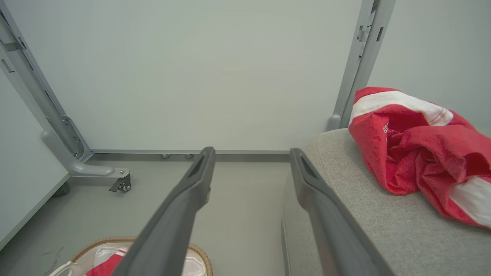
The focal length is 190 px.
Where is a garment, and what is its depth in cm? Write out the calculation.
Position in the image: (408, 125)
Edges: (410, 193), (444, 108)
Size in the image = sqrt((444 - 410)^2 + (193 - 108)^2) = 92 px
Physical size ≈ 11.3 cm
Depth = focal length * physical size / size in the image = 190 * 11.3 / 92 = 23.3 cm
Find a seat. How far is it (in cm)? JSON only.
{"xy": [427, 244], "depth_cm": 18.0}
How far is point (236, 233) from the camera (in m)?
0.55
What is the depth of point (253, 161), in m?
0.79
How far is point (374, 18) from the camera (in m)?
0.47
